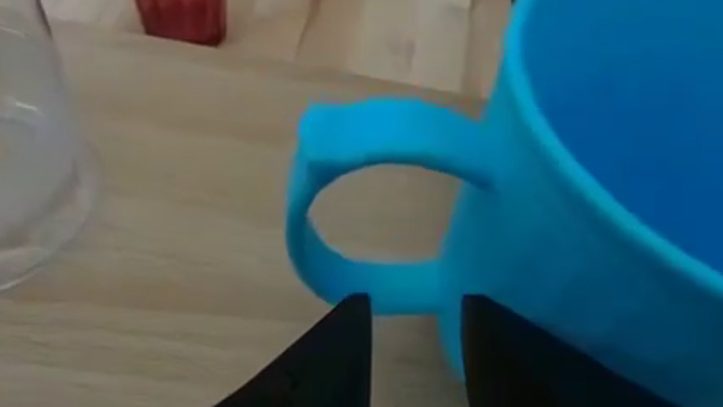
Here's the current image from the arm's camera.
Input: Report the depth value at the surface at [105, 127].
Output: 19.3 cm
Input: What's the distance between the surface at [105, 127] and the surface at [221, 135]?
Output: 3.9 cm
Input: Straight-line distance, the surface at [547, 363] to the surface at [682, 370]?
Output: 2.4 cm
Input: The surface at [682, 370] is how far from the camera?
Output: 7.9 cm
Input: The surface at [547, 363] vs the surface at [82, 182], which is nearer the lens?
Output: The surface at [547, 363]
